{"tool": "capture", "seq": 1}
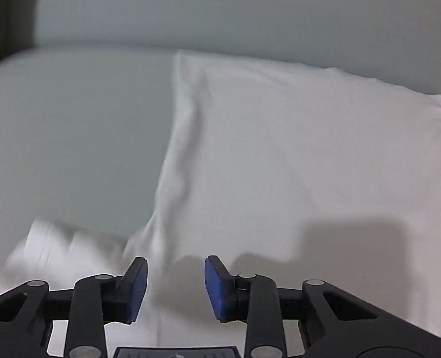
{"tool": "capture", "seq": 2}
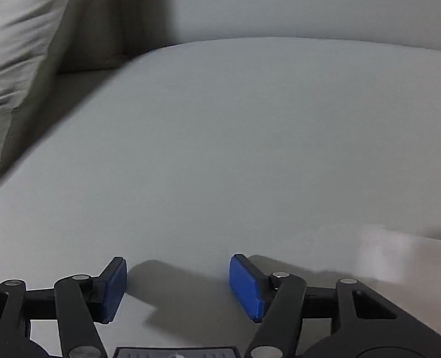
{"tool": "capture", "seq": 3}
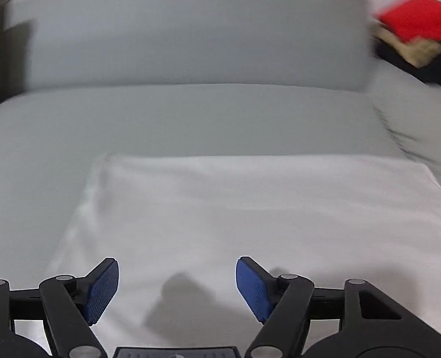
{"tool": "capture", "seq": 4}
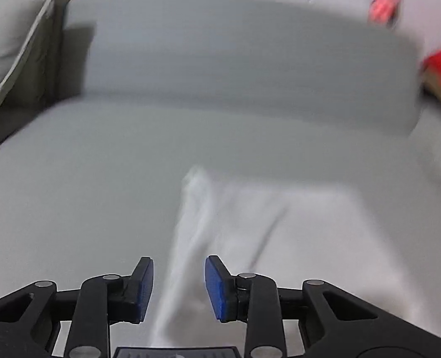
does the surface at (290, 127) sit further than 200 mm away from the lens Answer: yes
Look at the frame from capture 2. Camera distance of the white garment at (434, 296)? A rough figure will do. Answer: Close to 118 mm.
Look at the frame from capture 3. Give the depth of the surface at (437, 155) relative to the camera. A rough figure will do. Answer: Its depth is about 399 mm.
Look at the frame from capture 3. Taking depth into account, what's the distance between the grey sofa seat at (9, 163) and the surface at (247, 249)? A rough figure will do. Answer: Around 332 mm, point to point.
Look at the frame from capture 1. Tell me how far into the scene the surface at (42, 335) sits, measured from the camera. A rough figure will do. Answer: Roughly 67 mm from the viewpoint.
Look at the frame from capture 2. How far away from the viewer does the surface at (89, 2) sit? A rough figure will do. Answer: The surface at (89, 2) sits about 444 mm away.
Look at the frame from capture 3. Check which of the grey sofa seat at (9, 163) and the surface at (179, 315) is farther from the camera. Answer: It would be the grey sofa seat at (9, 163).
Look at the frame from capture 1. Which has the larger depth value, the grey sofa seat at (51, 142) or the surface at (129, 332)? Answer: I'd go with the grey sofa seat at (51, 142).
